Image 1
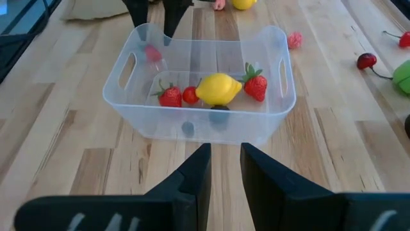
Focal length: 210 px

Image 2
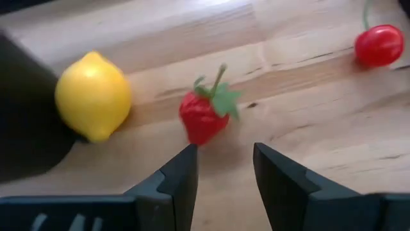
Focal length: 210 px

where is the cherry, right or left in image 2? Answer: right
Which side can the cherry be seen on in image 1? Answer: right
